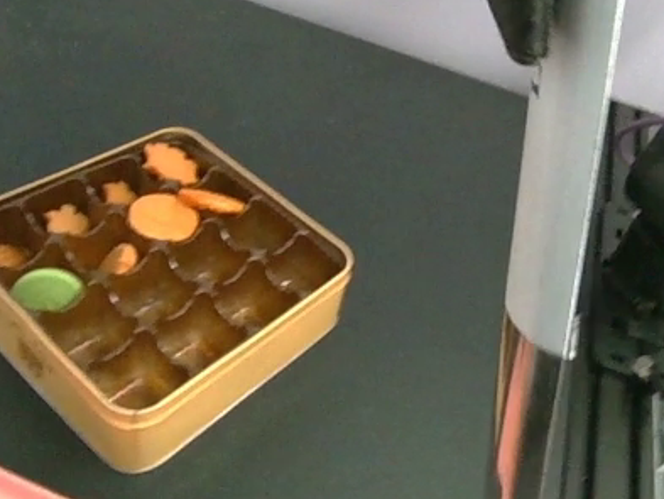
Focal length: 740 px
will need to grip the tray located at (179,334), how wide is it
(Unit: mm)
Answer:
189 mm
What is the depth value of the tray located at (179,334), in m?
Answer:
0.421 m
